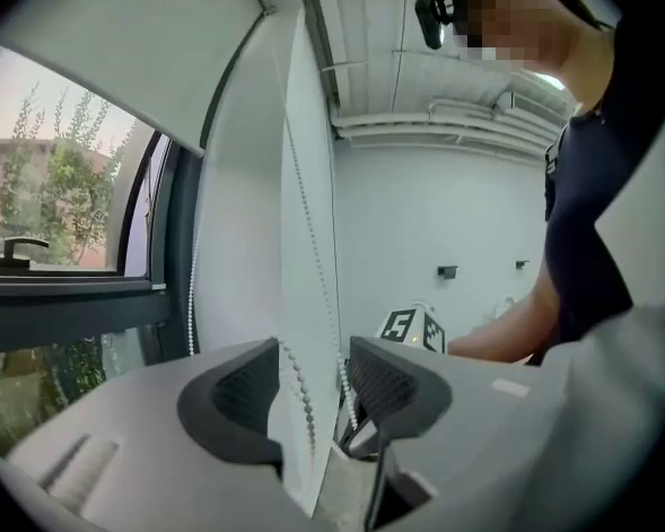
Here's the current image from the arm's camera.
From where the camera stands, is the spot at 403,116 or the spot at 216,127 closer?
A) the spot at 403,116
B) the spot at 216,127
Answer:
B
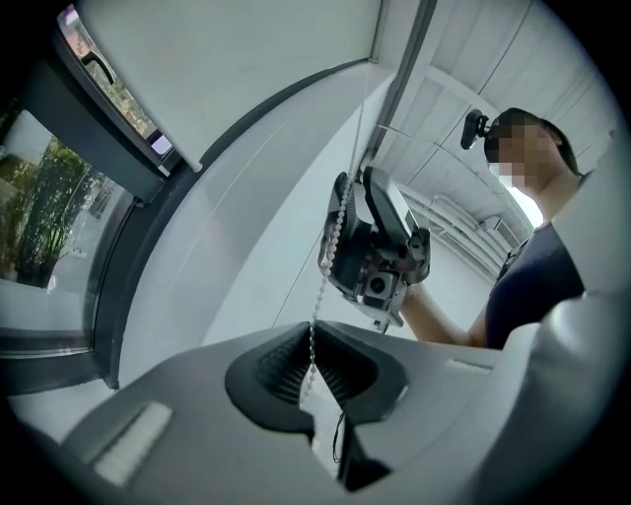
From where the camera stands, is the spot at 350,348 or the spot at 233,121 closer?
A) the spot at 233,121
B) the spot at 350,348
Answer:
B
